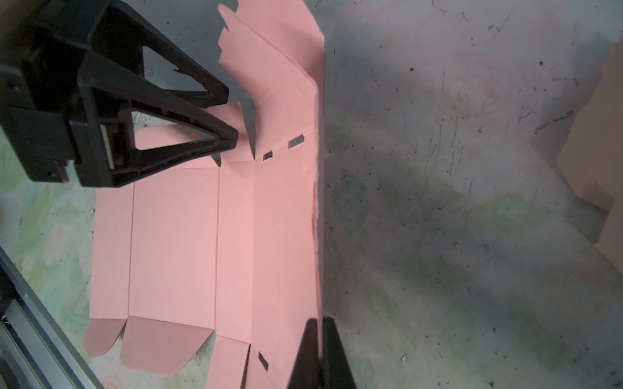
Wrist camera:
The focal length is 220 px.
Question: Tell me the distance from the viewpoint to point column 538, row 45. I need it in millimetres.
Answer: 176

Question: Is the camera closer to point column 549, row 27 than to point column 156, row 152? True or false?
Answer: False

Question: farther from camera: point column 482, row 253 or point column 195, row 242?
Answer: point column 195, row 242

